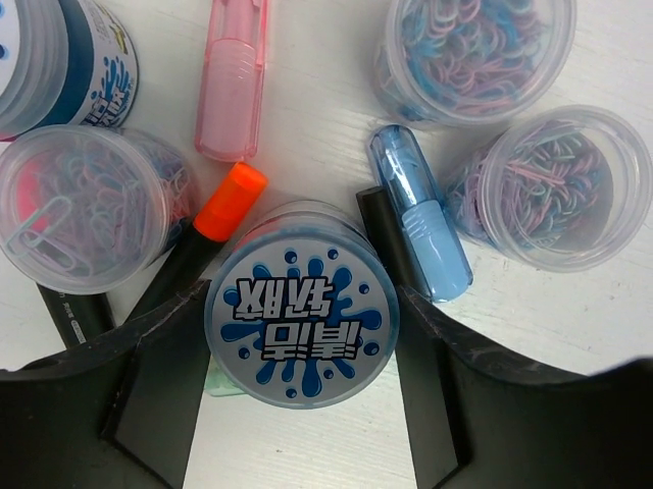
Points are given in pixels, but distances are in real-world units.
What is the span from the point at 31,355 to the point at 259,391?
0.152 m

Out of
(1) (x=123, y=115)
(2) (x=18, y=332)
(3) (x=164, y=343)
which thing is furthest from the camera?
(2) (x=18, y=332)

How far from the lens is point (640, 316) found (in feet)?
0.672

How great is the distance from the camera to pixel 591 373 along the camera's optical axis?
0.218 metres

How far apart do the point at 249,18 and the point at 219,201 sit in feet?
0.247

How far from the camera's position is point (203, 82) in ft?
0.555

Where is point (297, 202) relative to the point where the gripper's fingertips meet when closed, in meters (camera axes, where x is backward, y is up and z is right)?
(-0.035, 0.038, -0.004)

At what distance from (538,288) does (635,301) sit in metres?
0.052

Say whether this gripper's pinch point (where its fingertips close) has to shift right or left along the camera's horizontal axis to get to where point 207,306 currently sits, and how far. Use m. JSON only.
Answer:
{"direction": "left", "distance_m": 0.029}

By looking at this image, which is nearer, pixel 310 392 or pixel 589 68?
pixel 310 392

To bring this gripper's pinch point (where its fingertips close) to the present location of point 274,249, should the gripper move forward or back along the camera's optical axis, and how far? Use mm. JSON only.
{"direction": "back", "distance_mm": 28}

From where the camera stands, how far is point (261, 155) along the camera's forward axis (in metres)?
0.185

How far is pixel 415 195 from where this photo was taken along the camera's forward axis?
17.6cm

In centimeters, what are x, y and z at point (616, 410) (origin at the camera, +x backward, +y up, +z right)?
(-4.1, -1.7, 3.1)

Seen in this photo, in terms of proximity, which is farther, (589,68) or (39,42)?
(589,68)

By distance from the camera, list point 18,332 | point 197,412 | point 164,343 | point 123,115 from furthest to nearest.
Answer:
point 18,332 > point 123,115 > point 197,412 > point 164,343

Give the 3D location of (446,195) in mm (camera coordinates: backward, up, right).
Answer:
(-183, 24, 58)

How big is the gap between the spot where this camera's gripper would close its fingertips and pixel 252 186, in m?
0.052

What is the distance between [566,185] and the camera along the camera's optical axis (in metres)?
0.145

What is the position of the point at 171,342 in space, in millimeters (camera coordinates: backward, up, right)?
(-103, -24, -38)

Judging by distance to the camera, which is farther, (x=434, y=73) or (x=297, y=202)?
(x=297, y=202)

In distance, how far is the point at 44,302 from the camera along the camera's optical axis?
7.87 inches

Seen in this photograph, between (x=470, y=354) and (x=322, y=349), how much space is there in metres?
0.057

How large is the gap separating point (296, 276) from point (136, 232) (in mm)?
64

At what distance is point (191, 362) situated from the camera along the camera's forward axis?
118 millimetres

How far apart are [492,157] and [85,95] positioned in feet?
0.479

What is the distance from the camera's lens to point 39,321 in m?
0.202
